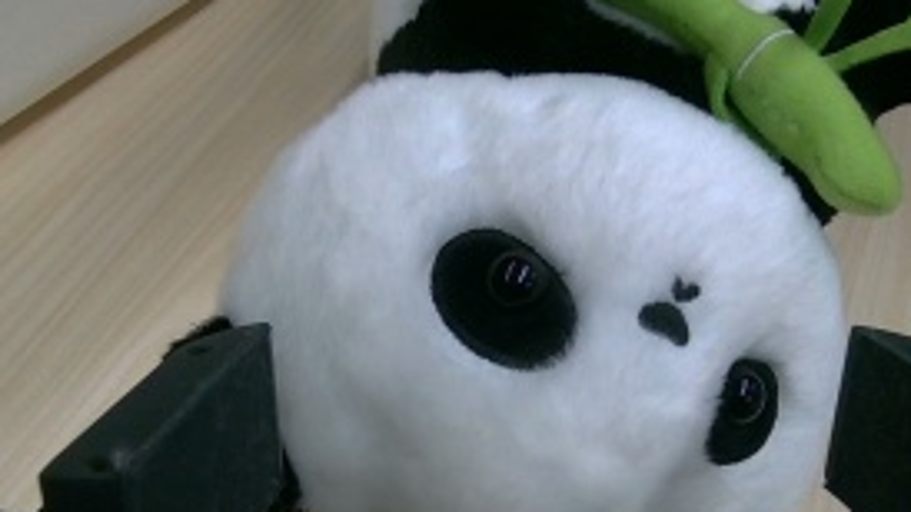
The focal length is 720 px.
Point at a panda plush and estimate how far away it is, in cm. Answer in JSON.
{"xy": [533, 270], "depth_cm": 12.3}
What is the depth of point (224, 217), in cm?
24.4
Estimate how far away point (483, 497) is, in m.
0.12
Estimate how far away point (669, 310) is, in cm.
12.1
